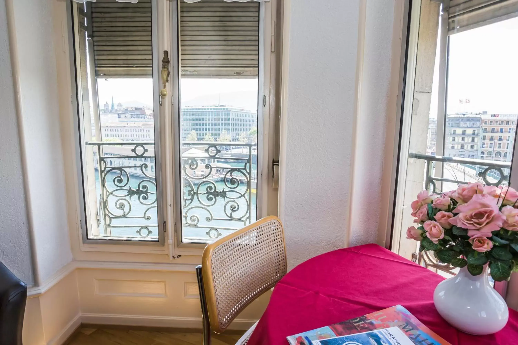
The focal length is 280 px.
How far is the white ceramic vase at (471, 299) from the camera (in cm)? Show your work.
Opposite edges: (460, 268), (491, 334)
True span ≈ 19.4 cm
Span in the image = √((491 - 460)² + (334 - 268)²) = 73 px
Distance from the camera = focal length × true span / span in the image = 280 × 19.4 / 73 = 74.4 cm
